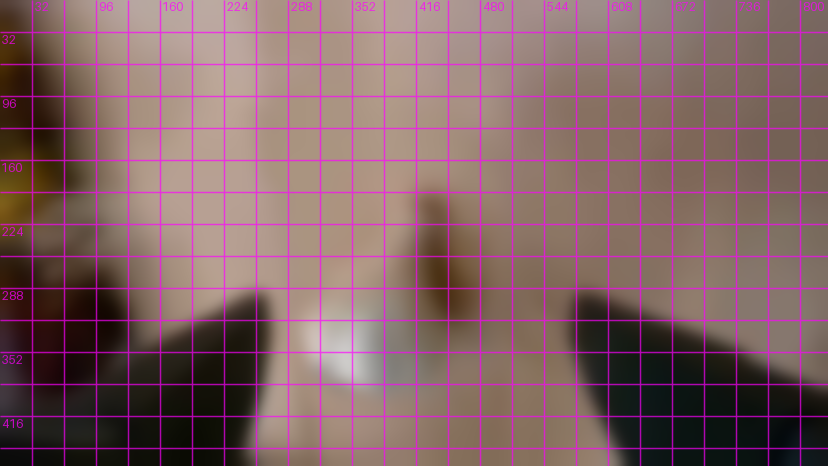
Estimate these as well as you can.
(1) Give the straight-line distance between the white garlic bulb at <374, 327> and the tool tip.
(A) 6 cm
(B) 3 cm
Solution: A
